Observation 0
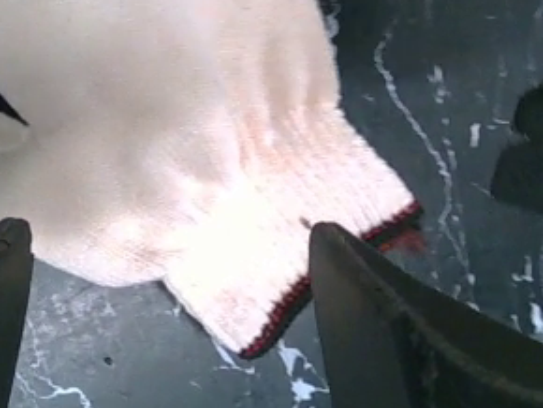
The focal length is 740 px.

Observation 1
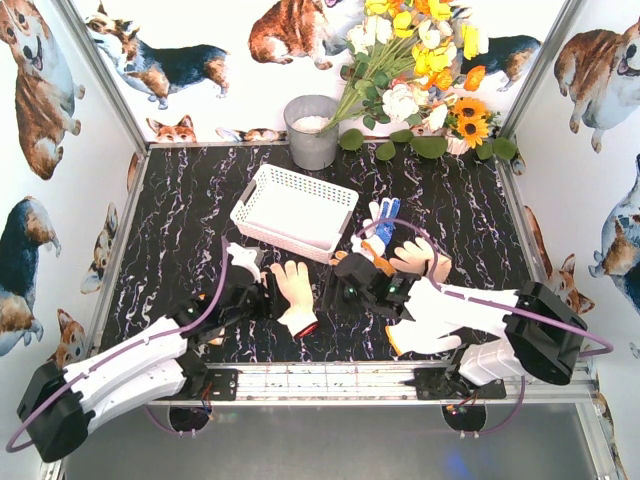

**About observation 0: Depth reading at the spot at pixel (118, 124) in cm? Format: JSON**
{"estimate_cm": 19.4}

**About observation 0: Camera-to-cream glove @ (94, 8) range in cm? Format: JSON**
{"estimate_cm": 18.5}

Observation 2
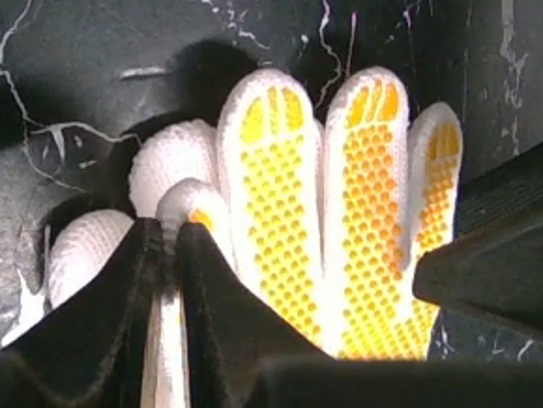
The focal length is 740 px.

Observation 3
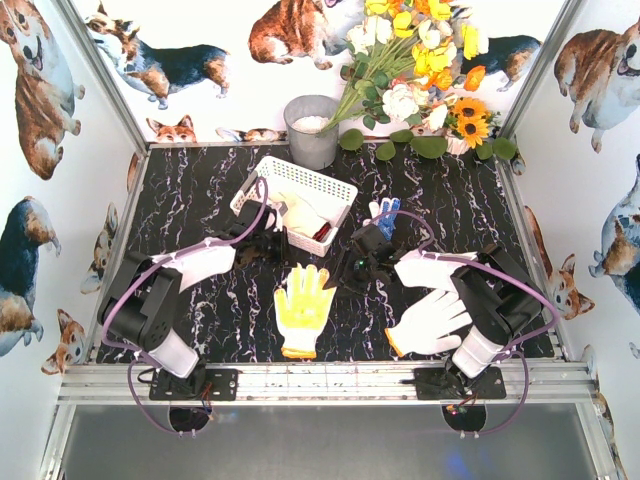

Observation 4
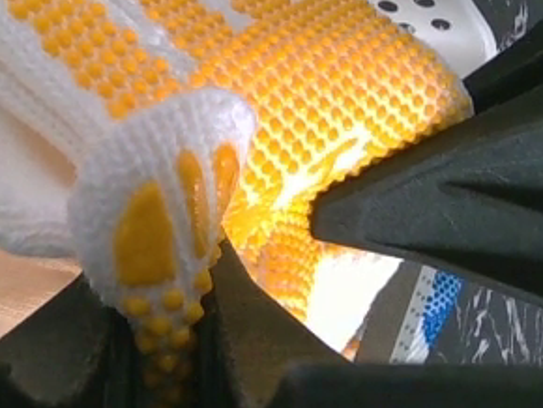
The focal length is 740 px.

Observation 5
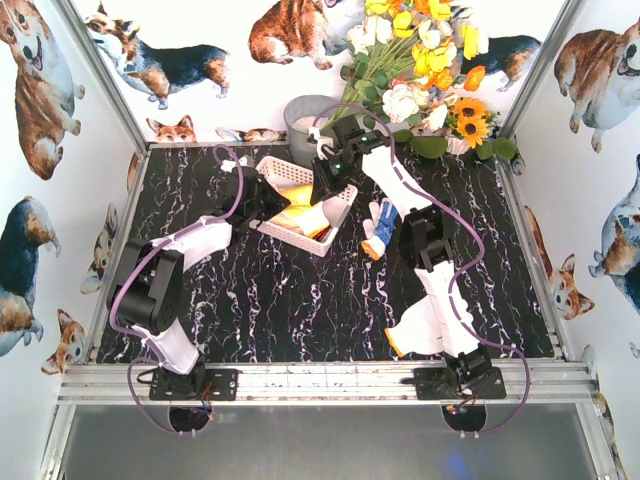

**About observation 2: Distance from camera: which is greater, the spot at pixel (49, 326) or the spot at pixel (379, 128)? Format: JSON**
{"estimate": "spot at pixel (379, 128)"}

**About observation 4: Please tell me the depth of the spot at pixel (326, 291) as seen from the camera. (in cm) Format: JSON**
{"estimate_cm": 19.5}

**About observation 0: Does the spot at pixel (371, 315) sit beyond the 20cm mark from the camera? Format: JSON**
{"estimate": false}

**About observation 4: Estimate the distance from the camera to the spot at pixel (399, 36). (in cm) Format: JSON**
{"estimate_cm": 17.4}

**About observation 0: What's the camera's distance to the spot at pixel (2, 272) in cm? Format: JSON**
{"estimate_cm": 11.8}

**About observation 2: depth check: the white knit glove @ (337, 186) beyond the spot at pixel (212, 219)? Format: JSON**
{"estimate": true}

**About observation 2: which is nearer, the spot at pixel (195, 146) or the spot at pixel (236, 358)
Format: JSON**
{"estimate": "spot at pixel (236, 358)"}

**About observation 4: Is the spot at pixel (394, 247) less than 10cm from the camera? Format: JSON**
{"estimate": false}

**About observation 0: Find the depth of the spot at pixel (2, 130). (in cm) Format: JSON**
{"estimate_cm": 18.2}

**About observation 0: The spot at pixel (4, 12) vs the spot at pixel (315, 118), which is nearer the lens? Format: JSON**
{"estimate": "spot at pixel (4, 12)"}

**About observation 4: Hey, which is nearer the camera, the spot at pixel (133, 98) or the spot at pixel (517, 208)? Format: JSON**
{"estimate": "spot at pixel (133, 98)"}

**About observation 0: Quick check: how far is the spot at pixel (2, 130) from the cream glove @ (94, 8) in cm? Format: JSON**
{"estimate_cm": 4.0}

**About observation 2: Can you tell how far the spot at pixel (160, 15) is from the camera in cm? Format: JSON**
{"estimate_cm": 16.9}

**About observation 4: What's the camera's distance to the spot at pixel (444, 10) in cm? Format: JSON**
{"estimate_cm": 28.5}

